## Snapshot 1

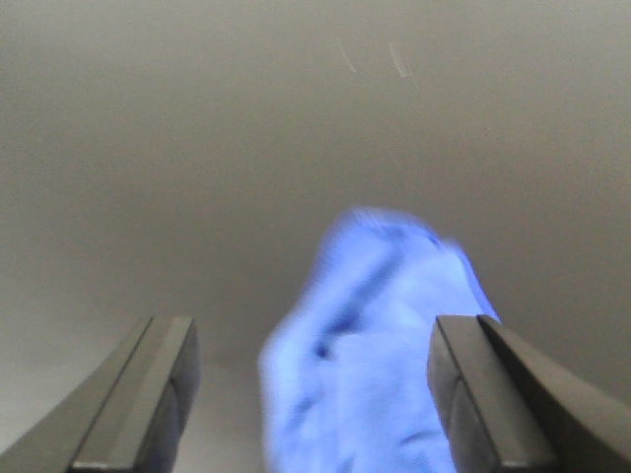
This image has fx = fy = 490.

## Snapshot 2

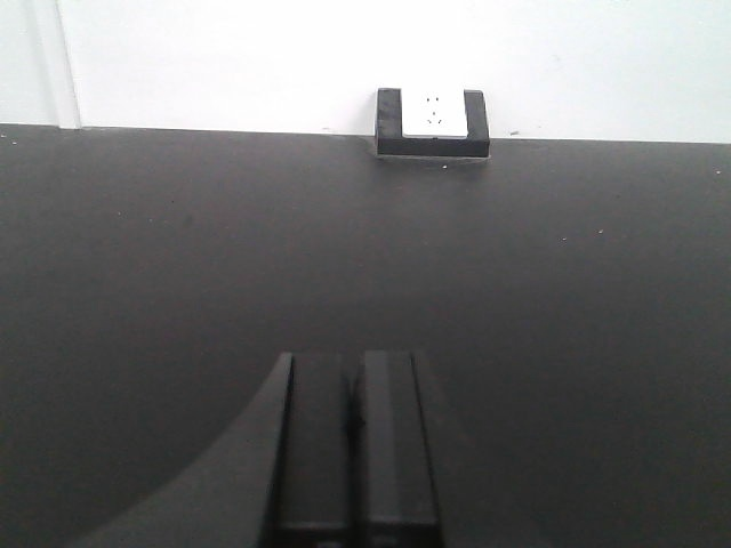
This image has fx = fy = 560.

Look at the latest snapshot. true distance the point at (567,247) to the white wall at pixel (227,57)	20.1 inches
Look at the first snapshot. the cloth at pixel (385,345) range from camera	10.6 inches
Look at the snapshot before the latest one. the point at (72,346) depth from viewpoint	12.1 inches
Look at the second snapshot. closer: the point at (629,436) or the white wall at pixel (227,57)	The point at (629,436)
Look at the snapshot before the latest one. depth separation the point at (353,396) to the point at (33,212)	3.6 inches
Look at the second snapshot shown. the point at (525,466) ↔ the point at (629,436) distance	2.7 inches
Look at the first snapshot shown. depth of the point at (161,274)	12.8 inches
